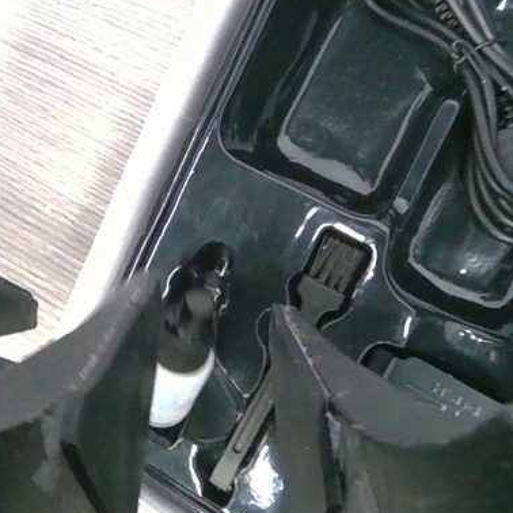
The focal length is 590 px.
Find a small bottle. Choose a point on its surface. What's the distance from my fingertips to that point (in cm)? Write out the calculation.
Where the fingertips would meet: at (205, 315), depth ≈ 14.9 cm
Small bottle: at (183, 369), depth ≈ 16.7 cm
Forward = object depth − fingertip depth = 16.7 − 14.9 = 1.8 cm
Right of the fingertips ≈ -0.7 cm
Down from the fingertips ≈ 1.7 cm
Straight-line distance = √(forward² + right² + down²) = √(1.8² + (-0.7)² + 1.7²) = 2.6 cm
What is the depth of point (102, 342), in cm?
11.2
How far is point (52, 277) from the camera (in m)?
0.24
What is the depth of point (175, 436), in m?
0.17
